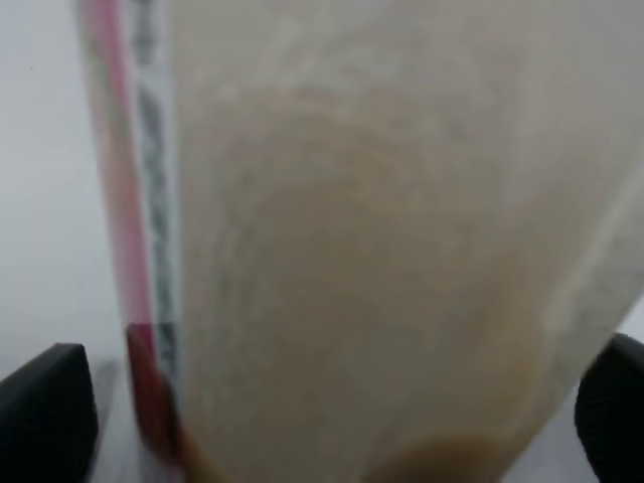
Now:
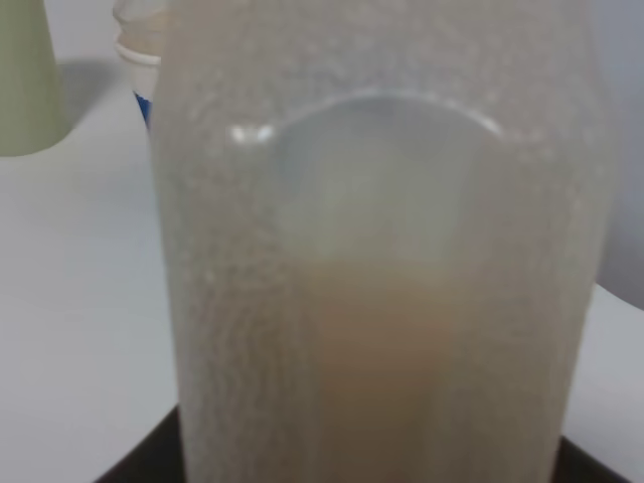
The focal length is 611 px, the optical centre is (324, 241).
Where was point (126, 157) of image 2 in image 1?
out of view
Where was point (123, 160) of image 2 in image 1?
out of view
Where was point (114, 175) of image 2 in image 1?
out of view
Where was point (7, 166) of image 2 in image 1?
out of view
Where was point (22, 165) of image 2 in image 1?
out of view
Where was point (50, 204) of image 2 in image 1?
out of view
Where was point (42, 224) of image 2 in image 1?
out of view
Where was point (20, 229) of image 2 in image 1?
out of view
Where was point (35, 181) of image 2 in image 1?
out of view
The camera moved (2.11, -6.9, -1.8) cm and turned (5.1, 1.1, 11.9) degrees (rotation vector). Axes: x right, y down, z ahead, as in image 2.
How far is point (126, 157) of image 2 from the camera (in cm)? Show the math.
In image 1: out of view, so can't triangulate
Depth ≈ 41.9 cm
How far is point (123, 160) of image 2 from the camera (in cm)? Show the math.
In image 1: out of view, so can't triangulate
Depth ≈ 41.5 cm
